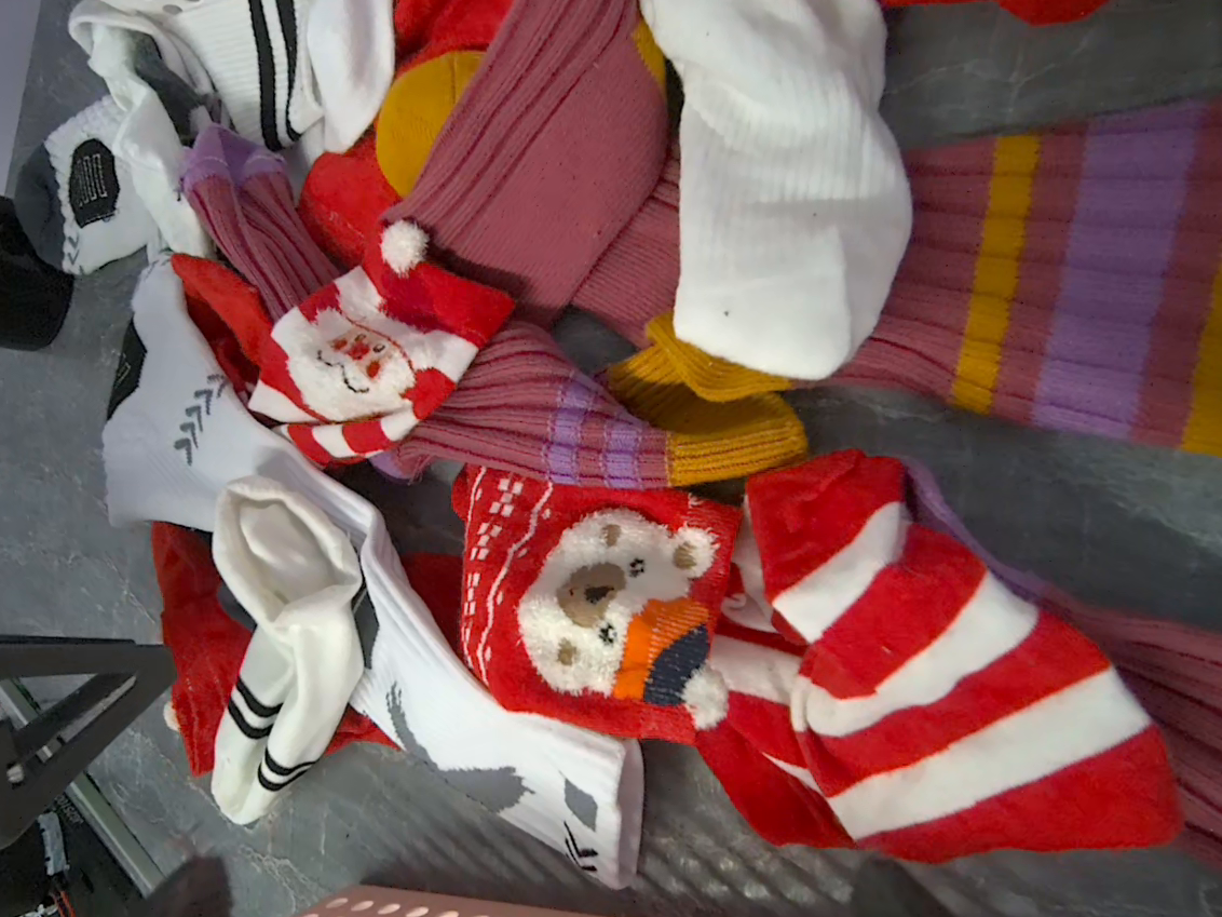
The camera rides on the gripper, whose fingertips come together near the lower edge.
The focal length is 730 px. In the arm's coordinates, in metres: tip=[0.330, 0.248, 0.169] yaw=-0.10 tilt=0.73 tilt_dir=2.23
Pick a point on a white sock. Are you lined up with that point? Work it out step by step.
White sock: at (797, 212)
Spot straight below the gripper: (779, 699)
Offset right in the image ≈ 0.009 m
Offset up in the image ≈ 0.128 m
Image right, in the arm's axes = (cos(yaw), sin(yaw)) = (cos(-0.10), sin(-0.10)) = (0.995, -0.100)
Image up, in the arm's axes = (-sin(yaw), cos(yaw)) = (0.100, 0.995)
Move = offset right × image right + offset up × image up = 0.009 × (0.995, -0.100) + 0.128 × (0.100, 0.995) = (0.022, 0.126) m
Target = tip + move = (0.330, 0.248) + (0.022, 0.126) = (0.352, 0.374) m
Length of the move = √(0.022² + 0.126²) = 0.128 m
Lined up (within 0.02 m)? 0.128 ≥ 0.02, so no
